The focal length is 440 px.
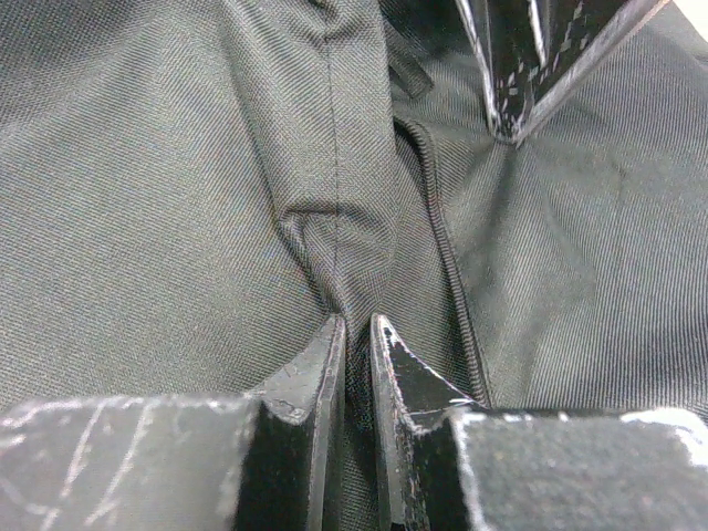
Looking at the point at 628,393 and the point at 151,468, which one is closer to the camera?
the point at 151,468

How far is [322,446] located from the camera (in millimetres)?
67

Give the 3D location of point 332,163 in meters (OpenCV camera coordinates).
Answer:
(-0.011, -0.040, 0.161)

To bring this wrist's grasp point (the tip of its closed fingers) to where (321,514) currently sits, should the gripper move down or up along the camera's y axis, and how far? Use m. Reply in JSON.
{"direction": "down", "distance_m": 0.023}

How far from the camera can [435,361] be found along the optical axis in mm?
161

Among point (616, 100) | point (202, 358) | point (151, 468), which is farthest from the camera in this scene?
point (616, 100)

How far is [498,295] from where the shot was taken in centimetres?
16.4

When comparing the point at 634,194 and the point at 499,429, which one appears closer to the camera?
the point at 499,429

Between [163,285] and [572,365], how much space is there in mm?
153

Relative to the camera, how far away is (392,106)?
18.3cm

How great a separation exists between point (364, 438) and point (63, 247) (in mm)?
127

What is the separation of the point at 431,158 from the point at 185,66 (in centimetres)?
10.7

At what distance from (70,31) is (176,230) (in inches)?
3.56

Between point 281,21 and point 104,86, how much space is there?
0.075 m

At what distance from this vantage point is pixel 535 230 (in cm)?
17.7

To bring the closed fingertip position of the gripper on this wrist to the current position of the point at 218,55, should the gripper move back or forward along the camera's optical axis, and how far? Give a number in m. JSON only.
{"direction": "forward", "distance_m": 0.030}

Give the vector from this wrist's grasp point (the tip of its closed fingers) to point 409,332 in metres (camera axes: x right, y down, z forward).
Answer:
(0.019, 0.004, 0.012)

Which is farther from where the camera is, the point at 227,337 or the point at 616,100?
the point at 616,100

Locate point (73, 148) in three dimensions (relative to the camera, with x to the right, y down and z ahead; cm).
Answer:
(-11.0, -4.7, 16.4)

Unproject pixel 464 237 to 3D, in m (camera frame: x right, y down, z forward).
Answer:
(0.040, -0.014, 0.172)

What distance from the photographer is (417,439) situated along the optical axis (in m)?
0.044

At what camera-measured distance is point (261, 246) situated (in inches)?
6.46

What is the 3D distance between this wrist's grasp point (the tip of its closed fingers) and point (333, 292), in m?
0.015

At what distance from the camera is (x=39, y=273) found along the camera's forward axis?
15.2 centimetres

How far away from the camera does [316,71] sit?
0.566ft

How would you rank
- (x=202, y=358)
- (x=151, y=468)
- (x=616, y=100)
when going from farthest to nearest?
(x=616, y=100) → (x=202, y=358) → (x=151, y=468)

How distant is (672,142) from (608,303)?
87mm
